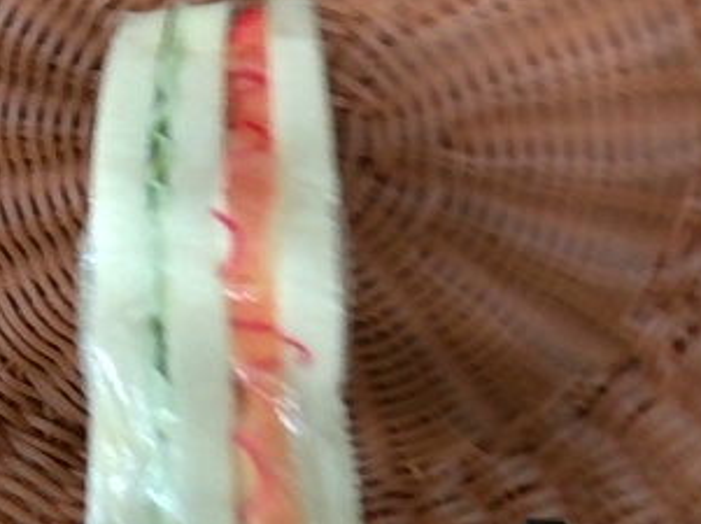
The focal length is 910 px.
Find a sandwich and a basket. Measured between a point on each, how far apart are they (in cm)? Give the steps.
Sandwich: pixel (217, 464), depth ≈ 16.0 cm
Basket: pixel (671, 140), depth ≈ 22.7 cm
Difference across the image ≈ 12.5 cm
Depth difference = 22.7 - 16.0 = 6.7 cm
Distance = √(difference across the image² + depth difference²) = √(12.5² + 6.7²) = 14.2 cm
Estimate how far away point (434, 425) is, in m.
0.26
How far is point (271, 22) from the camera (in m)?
0.20
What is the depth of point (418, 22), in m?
0.23
